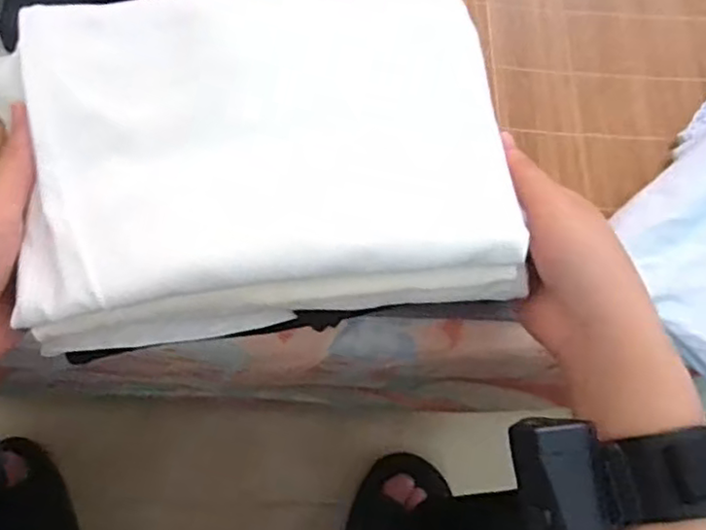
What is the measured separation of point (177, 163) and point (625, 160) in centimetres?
32.2

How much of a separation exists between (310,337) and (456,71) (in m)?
0.180

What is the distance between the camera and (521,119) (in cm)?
46.2

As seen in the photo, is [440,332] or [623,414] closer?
[623,414]

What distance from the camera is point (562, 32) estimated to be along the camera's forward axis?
1.616ft

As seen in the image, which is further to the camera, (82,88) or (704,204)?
(704,204)

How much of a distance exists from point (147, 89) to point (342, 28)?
0.368 feet

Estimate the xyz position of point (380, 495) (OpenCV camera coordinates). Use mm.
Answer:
(24, 239, 689)

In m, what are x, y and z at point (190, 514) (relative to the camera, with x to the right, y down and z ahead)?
(-0.185, 0.279, 0.707)

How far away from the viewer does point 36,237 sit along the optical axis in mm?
279

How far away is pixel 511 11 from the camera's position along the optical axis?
1.598 feet

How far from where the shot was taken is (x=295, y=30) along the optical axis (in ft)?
1.101

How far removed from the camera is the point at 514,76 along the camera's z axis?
47.2 centimetres

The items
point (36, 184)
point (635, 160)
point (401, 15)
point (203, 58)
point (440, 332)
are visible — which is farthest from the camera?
point (635, 160)

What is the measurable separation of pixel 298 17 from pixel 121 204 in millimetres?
142

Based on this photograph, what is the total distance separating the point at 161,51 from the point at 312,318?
0.160 meters

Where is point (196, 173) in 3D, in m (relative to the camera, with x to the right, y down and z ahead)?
(-0.076, -0.045, 0.300)

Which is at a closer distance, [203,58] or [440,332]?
[203,58]

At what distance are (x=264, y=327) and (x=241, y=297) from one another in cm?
4.3

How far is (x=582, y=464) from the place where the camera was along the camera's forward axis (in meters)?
0.299

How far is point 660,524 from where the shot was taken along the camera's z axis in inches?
11.87

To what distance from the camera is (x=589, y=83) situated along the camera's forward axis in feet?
1.593

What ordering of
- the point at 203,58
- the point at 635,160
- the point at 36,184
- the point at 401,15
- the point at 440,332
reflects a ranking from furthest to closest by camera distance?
the point at 635,160 > the point at 440,332 > the point at 401,15 > the point at 203,58 > the point at 36,184
